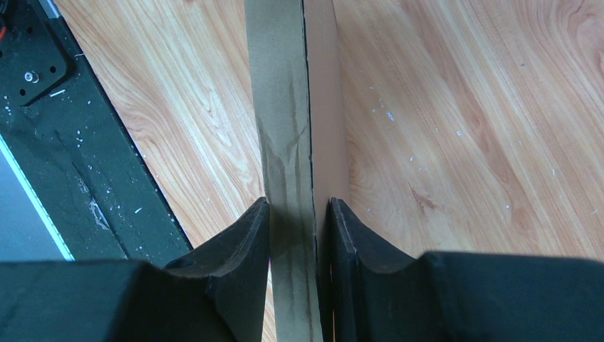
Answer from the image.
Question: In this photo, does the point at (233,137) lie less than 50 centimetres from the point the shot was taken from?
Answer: Yes.

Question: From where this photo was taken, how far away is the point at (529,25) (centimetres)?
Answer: Roughly 21.9 centimetres.

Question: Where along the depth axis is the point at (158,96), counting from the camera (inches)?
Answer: Roughly 10.8 inches.

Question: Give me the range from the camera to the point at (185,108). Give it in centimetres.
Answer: Roughly 27.1 centimetres.

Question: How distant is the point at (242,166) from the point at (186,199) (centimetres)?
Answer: Roughly 6.3 centimetres.

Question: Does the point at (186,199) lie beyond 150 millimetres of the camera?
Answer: Yes.

